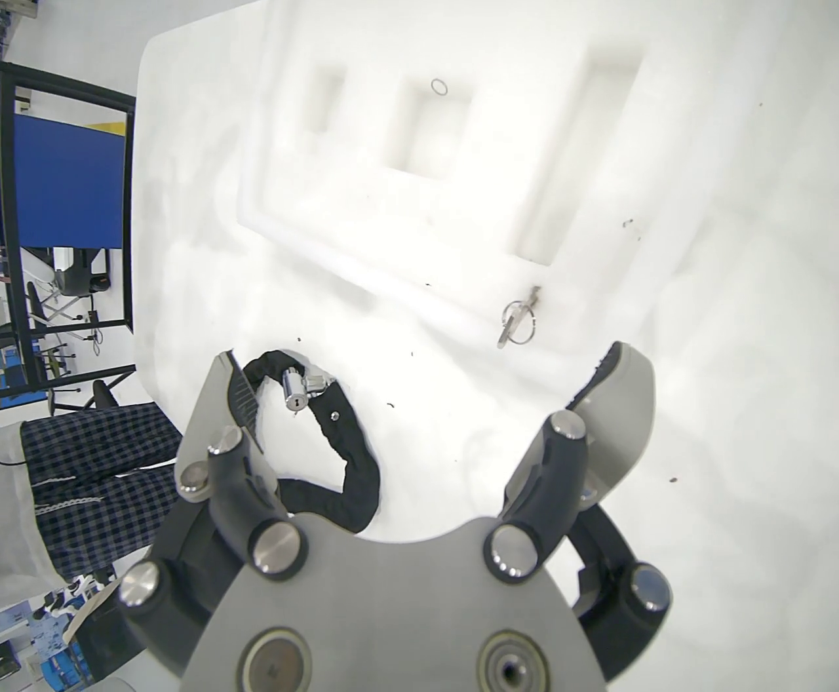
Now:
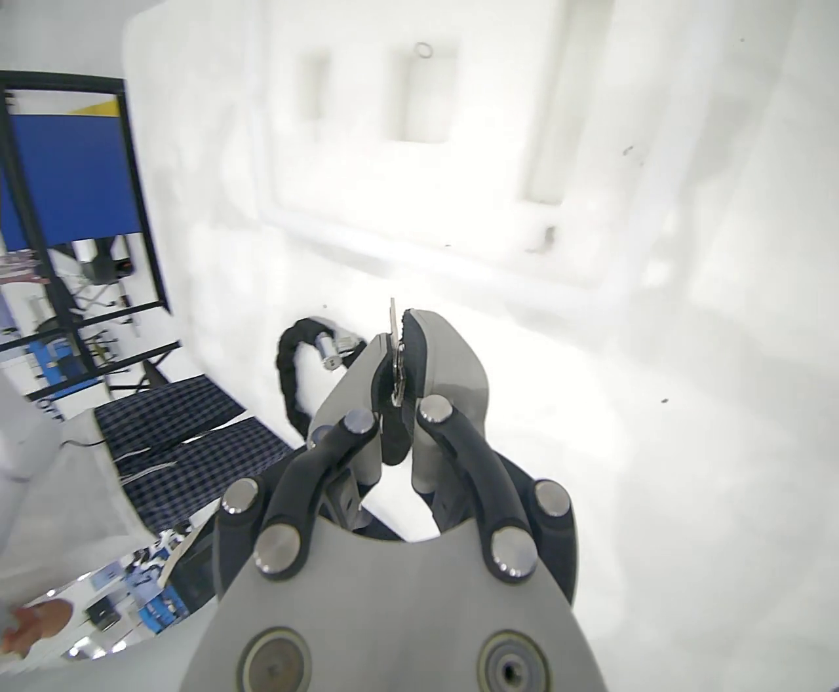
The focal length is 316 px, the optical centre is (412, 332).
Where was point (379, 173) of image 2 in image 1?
[377, 202]
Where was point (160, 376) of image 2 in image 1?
[111, 400]
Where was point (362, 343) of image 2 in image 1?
[334, 384]
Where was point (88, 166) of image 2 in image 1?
[85, 175]
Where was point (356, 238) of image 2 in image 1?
[342, 265]
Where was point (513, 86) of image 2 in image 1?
[524, 129]
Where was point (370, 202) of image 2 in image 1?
[363, 230]
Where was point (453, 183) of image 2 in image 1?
[453, 219]
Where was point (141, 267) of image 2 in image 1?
[116, 284]
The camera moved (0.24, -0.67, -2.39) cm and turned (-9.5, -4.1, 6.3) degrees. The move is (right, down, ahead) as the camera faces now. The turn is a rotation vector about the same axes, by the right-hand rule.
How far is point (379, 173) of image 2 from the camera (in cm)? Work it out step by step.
In image 1: (377, 202)
Lens distortion: small
Corrected for the turn = (377, 202) rotated by (9.5, 4.1, -6.3) degrees = (380, 141)
Parallax in y = 141 - 173 = -32 px
Pixels from centre = 141 - 332 = -191 px
Depth = (focal length * move down - pixels from centre * move ahead) / parallax = (316 * (-0.67) - (-191) * (-2.39)) / (-32) = (-211.72 - 456.49) / (-32) = -668.21 / (-32) = 20.9 cm
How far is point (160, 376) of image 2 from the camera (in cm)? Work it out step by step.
In image 1: (111, 400)
Lens distortion: too large to triangulate
Depth ~ 186.5 cm
